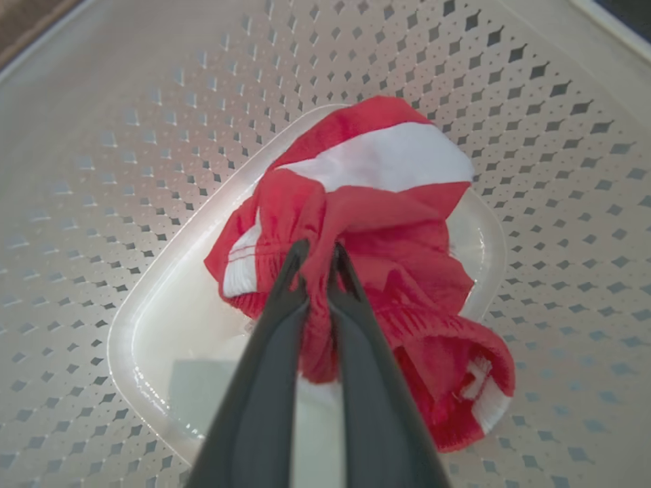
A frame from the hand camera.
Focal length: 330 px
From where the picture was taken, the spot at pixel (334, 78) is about 7.6 inches away.
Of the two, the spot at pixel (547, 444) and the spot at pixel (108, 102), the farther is the spot at pixel (547, 444).
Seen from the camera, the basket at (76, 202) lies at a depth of 4.7 inches.
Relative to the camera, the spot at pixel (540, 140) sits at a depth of 6.9 inches.
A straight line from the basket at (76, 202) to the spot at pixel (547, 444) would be 8.8 inches long.
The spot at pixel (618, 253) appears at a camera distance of 6.6 inches.
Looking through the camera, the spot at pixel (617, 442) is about 5.0 inches away.
